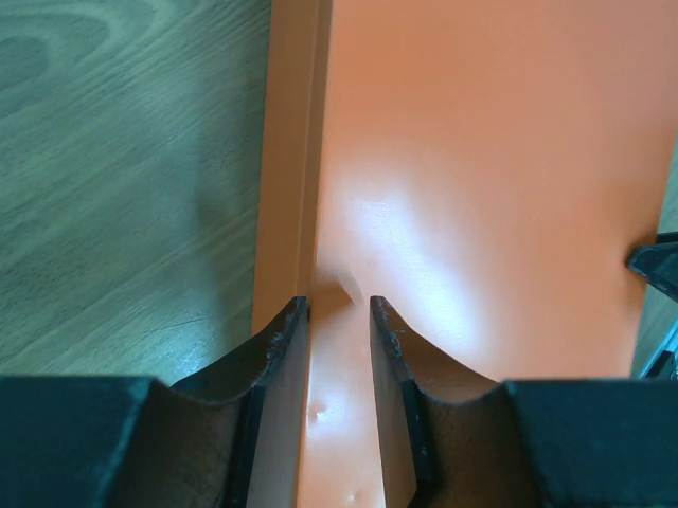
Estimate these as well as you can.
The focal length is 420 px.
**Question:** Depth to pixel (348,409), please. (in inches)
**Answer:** 6.1 inches.

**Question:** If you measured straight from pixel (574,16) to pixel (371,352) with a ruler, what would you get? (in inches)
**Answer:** 6.6 inches.

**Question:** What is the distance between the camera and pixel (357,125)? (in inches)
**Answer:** 5.7 inches.

